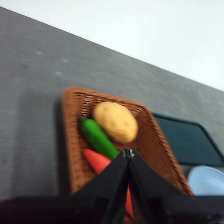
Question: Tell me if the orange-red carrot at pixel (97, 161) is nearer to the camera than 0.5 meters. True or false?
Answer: true

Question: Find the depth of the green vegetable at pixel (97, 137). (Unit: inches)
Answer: The depth is 14.5 inches.

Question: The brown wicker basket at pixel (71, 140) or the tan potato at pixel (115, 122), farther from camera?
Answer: I'd go with the tan potato.

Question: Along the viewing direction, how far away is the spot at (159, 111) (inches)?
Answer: 24.1 inches or so.

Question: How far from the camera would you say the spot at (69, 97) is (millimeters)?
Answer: Close to 371 millimeters.

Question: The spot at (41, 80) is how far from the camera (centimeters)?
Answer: About 47.6 centimeters from the camera.

